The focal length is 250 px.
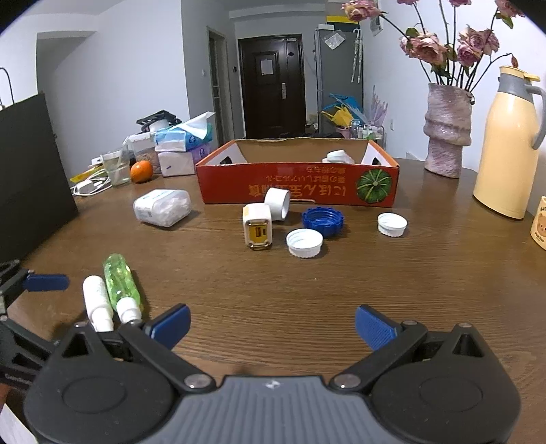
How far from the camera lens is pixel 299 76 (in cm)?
387.1

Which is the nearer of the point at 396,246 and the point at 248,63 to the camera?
the point at 396,246

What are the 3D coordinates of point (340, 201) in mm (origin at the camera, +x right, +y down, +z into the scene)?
(106, -72, 393)

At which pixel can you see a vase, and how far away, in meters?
[447,136], 0.467 meters

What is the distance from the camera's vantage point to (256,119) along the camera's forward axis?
443.0cm

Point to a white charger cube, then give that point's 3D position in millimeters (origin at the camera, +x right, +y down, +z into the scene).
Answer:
(258, 228), at (-19, -21, 297)

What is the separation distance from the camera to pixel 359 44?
2.13m

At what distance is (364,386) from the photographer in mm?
55

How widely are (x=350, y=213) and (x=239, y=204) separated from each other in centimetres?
18.1

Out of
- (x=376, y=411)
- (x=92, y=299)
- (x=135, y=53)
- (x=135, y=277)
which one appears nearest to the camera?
(x=376, y=411)

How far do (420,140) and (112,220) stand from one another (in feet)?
4.87

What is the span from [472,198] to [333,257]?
40.4 cm

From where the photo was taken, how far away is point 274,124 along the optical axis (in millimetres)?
4464

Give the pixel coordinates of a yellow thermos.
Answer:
(508, 150)

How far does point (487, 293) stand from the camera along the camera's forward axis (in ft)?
0.69

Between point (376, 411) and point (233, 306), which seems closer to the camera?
point (376, 411)

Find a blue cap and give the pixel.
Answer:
[322,222]

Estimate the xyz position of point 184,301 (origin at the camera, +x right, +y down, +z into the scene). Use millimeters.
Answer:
(-90, 55, 240)

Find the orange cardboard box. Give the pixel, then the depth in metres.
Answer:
(297, 184), 0.386 metres

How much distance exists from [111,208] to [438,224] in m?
0.63

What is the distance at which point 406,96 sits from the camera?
4.163 ft

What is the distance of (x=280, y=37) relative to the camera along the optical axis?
135.47 inches
